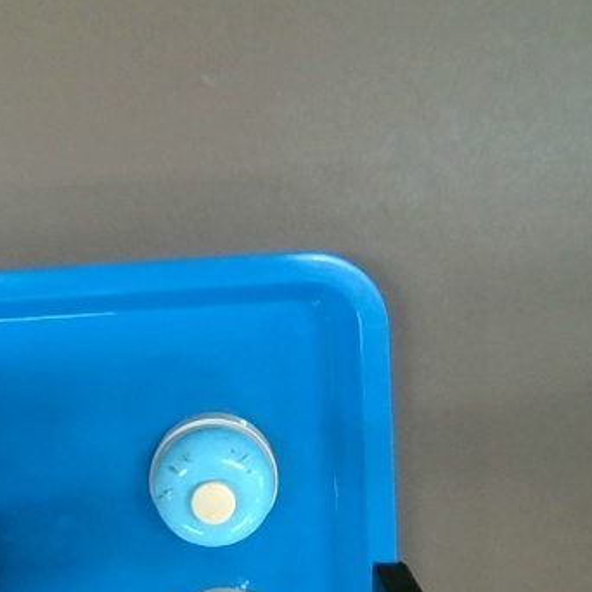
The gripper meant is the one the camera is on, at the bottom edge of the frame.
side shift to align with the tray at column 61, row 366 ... left 6.8 centimetres
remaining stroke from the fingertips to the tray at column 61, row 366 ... 18.4 centimetres
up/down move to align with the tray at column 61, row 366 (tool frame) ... up 2.2 centimetres
